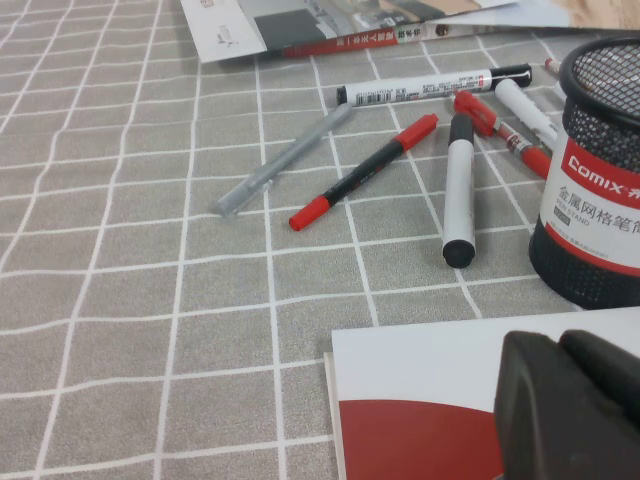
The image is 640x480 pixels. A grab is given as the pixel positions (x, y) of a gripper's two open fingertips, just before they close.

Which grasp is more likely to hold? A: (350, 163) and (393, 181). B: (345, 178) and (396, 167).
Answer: A

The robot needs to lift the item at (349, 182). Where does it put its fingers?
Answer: [[350, 164], [391, 182]]

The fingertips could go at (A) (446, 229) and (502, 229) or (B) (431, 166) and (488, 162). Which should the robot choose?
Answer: B

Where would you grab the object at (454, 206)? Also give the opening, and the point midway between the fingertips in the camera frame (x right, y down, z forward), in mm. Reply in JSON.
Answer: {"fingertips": [[426, 200], [491, 179]], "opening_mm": 45, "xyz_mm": [86, -35, 360]}

